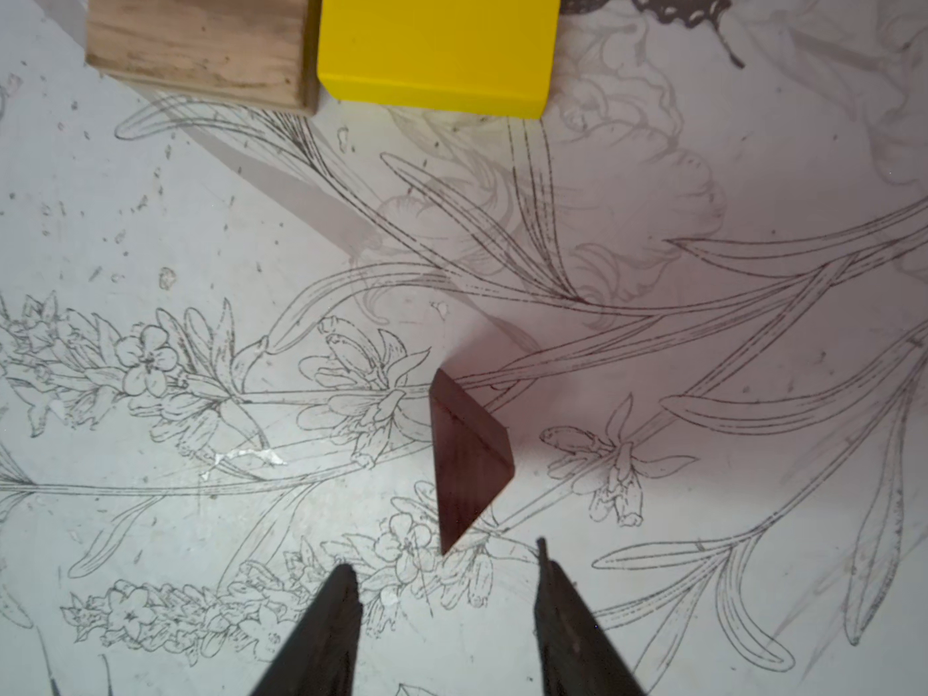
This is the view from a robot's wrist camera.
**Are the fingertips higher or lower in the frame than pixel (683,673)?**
higher

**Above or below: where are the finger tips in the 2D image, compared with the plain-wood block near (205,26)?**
below

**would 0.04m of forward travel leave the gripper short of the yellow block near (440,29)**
yes

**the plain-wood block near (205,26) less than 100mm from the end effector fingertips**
no

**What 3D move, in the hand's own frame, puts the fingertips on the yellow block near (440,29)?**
0.002m left, 0.102m up and 0.072m forward

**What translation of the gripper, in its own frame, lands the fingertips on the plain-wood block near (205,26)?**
0.064m left, 0.103m up and 0.077m forward

